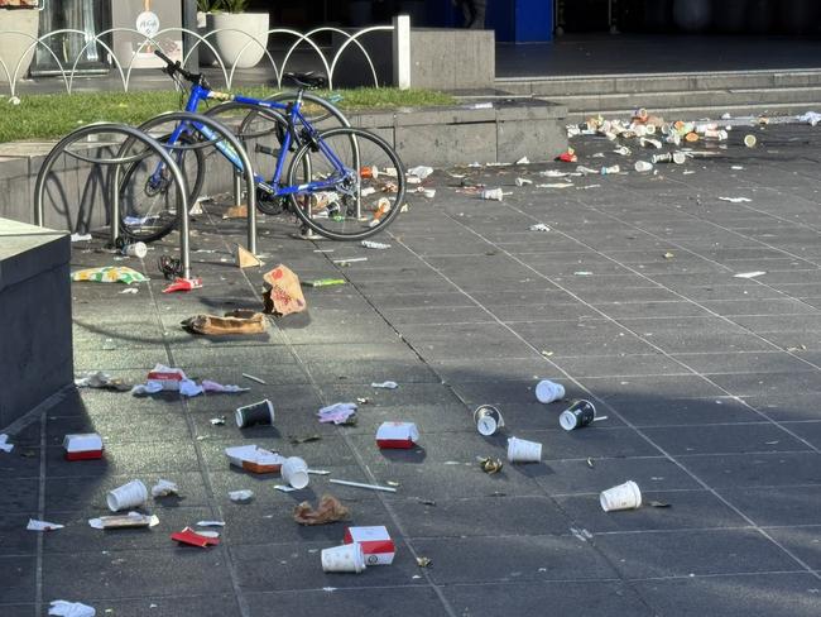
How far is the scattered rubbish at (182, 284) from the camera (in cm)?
1368.0
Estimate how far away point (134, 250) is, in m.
15.06
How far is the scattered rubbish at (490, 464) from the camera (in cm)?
887.5
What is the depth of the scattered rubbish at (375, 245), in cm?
1601.1
